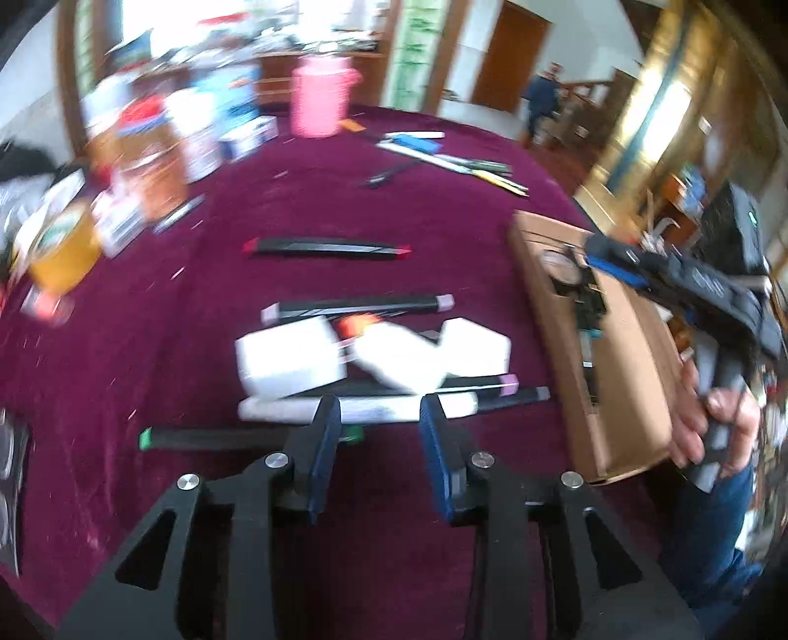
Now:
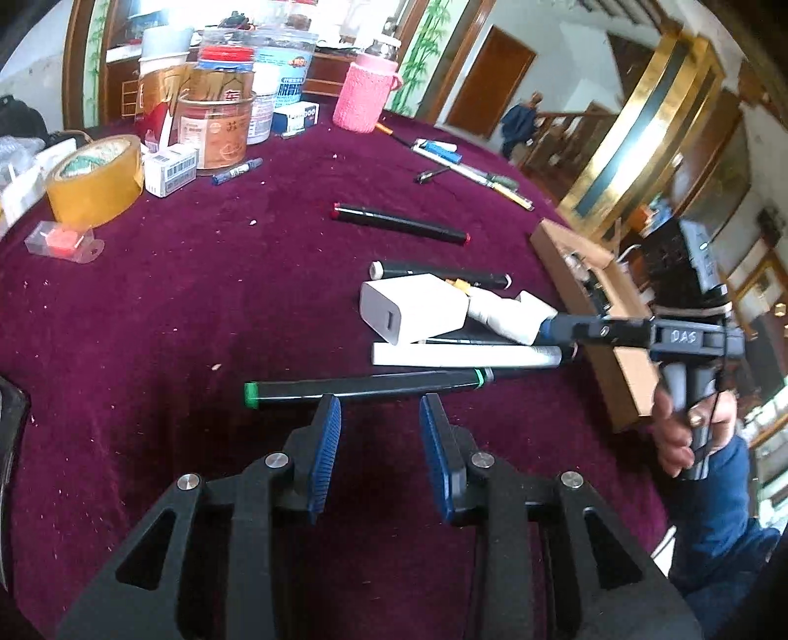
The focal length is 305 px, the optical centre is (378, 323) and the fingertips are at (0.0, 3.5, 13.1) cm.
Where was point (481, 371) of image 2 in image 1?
[358, 428]
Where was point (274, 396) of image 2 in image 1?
[161, 443]
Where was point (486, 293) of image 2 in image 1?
[392, 330]
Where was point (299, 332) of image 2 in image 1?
[198, 383]
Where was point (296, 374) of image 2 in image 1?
[189, 424]
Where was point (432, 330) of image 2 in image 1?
[300, 385]
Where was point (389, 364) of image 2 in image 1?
[256, 420]
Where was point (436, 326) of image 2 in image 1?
[302, 382]
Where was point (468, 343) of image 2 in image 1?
[344, 396]
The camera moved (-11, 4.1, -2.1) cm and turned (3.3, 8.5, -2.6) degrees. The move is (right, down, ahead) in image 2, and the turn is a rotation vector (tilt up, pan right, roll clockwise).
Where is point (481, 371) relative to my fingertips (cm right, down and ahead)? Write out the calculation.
Match in image 1: (358, 428)
Lens distortion: small
Without the rotation = (358, 428) rotated by (-3.3, -8.5, 2.6) degrees = (305, 449)
Shift in x = 305 − 481 = -176 px
Pixels from centre = 305 − 378 = -73 px
Depth = (focal length × move right − pixels from centre × move ahead) ÷ shift = (305 × (-11) − (-73) × (-2.1)) ÷ (-176) = (-3355 − 153.3) ÷ (-176) = -3508.3 ÷ (-176) = 19.9 cm
Right of the camera ≈ 7.1 cm
Down from the camera ≈ 3.3 cm
From the fingertips = (right, down, depth) − fingertips = (7.1, 3.3, 19.9) − (0.0, 3.5, 13.1) = (7.1, -0.2, 6.8) cm
Between the fingers? no
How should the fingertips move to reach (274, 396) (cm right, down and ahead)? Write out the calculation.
Match in image 1: (161, 443)
Lens distortion: too large to triangulate
Depth ≈ 14.1 cm
Right of the camera ≈ -5.1 cm
Down from the camera ≈ 3.6 cm
From the fingertips = (right, down, depth) − fingertips = (-5.1, 3.6, 14.1) − (0.0, 3.5, 13.1) = (-5.1, 0.1, 1.0) cm
Between the fingers? no
